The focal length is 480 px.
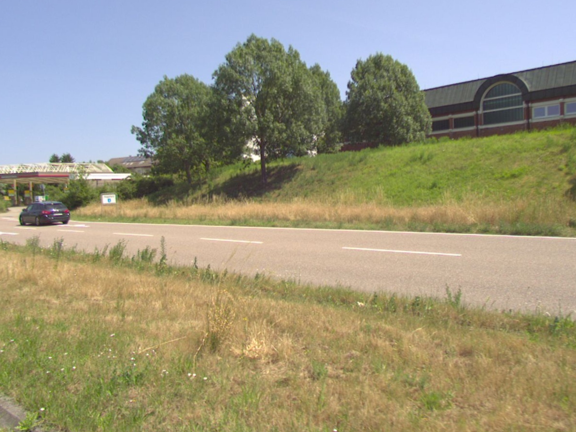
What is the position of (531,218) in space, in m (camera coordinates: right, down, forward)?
(7.26, 0.09, 14.50)

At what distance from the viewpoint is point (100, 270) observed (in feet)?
29.1

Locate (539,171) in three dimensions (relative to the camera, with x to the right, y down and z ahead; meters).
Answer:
(11.65, -2.02, 22.45)

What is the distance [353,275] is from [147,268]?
13.1ft

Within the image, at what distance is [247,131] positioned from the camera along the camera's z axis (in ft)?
107

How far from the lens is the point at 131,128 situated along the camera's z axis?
4052 centimetres

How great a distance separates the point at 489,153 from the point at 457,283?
20.4 m

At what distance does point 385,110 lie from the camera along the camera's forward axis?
3728cm

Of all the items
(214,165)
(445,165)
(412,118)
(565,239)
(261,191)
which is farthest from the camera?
(214,165)

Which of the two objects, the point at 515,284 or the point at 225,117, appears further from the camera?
the point at 225,117

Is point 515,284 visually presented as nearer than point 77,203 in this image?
Yes

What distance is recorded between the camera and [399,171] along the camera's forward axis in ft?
92.4

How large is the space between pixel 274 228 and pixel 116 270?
1054 centimetres

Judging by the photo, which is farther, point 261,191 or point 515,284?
point 261,191

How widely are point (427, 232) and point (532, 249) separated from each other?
462cm

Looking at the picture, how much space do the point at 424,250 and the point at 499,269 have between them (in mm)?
2708

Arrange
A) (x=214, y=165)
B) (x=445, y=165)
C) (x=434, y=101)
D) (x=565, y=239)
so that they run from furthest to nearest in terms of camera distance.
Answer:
(x=214, y=165), (x=434, y=101), (x=445, y=165), (x=565, y=239)

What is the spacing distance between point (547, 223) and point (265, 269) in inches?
324

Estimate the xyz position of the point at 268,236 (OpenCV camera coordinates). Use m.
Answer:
(-0.65, 0.66, 16.39)

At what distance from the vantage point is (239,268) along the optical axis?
10.1 metres

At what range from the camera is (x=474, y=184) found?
23.5 metres

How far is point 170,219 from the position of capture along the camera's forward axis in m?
26.8

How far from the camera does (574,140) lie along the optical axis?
927 inches
